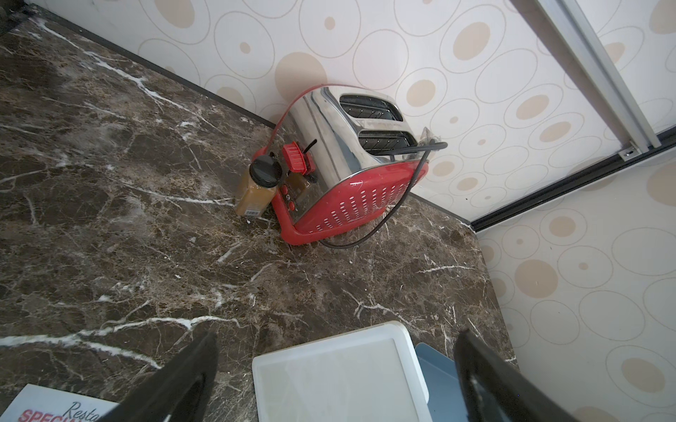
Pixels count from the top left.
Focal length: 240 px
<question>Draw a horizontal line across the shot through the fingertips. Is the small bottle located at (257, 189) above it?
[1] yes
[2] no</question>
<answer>[1] yes</answer>
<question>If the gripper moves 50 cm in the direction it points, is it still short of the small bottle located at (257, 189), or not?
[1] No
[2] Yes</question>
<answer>[1] No</answer>
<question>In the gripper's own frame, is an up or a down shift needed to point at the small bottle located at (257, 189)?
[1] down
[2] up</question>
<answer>[1] down</answer>
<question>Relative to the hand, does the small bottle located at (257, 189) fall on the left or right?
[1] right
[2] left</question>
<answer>[2] left</answer>
